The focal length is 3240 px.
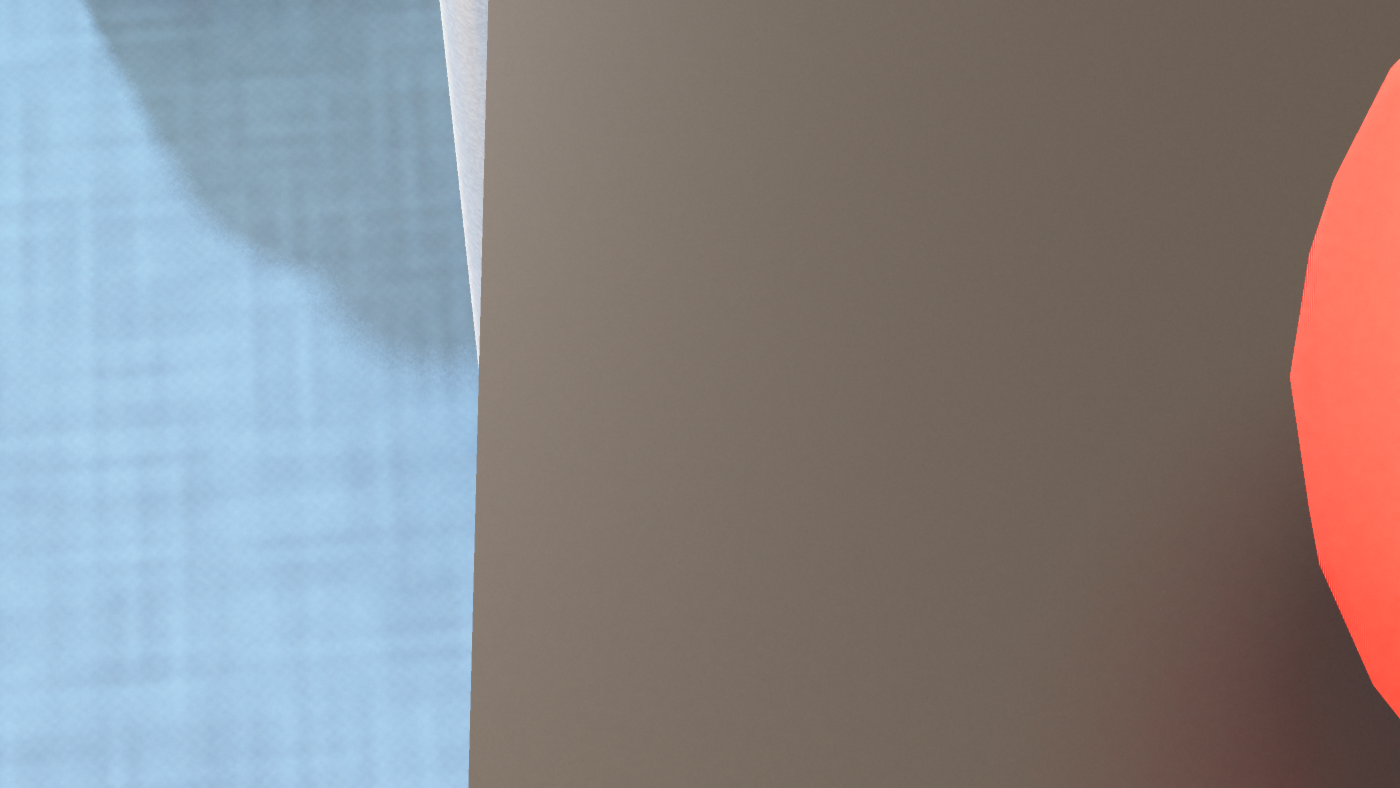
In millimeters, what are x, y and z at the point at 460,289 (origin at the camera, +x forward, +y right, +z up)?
(440, -33, 14)

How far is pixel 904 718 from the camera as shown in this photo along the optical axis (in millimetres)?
190

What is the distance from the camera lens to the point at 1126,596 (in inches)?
7.65

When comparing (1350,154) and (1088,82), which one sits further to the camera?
(1088,82)

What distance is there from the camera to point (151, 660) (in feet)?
1.357

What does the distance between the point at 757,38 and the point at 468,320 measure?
0.227 meters

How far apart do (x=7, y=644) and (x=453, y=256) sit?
8.0 centimetres

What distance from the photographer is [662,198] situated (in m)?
0.208

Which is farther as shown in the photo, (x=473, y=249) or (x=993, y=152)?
(x=473, y=249)

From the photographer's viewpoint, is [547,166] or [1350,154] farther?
[547,166]

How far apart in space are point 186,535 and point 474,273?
15.8 cm

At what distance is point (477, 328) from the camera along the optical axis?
0.929 feet

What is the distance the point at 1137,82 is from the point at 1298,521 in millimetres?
33

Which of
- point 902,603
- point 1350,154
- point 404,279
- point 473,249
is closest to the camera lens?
point 1350,154

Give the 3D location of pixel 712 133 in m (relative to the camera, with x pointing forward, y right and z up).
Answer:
(0.210, 0.001, 0.017)

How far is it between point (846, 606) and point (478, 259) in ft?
0.278

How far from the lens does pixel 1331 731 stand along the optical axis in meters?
0.190

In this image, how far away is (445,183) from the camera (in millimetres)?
448

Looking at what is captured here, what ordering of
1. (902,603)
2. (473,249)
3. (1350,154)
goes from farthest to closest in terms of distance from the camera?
1. (473,249)
2. (902,603)
3. (1350,154)

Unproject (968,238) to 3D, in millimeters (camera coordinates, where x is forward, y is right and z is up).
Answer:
(206, 17, 10)

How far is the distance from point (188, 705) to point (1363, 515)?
10.59 inches

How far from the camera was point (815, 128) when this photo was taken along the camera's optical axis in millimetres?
210

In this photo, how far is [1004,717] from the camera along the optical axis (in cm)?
19.1
